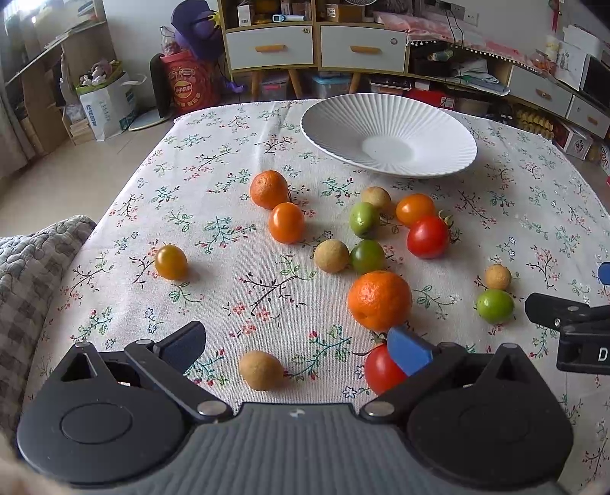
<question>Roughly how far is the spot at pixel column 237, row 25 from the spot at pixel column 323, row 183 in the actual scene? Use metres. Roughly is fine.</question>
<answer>1.11 m</answer>
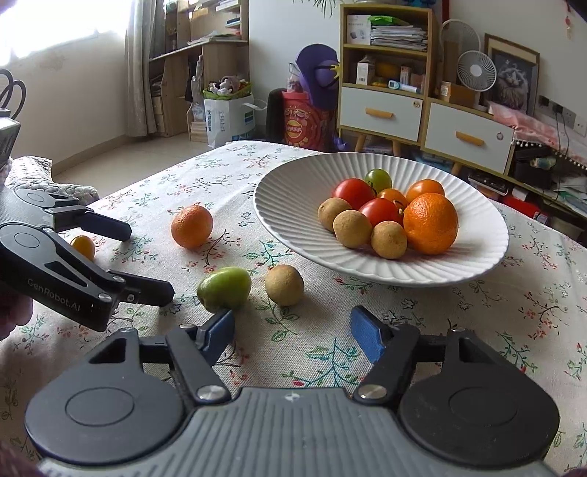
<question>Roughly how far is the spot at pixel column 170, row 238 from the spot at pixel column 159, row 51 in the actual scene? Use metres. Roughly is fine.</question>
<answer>2.37 m</answer>
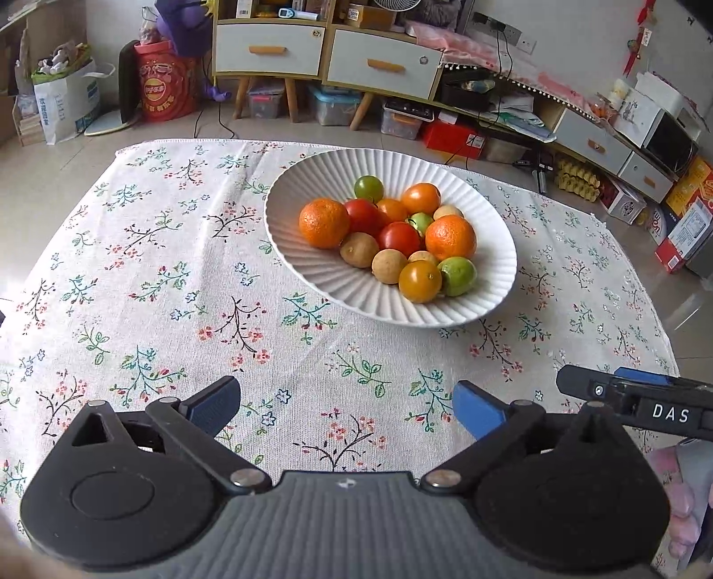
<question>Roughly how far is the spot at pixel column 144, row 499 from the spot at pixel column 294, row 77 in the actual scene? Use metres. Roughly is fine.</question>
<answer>1.19 m</answer>
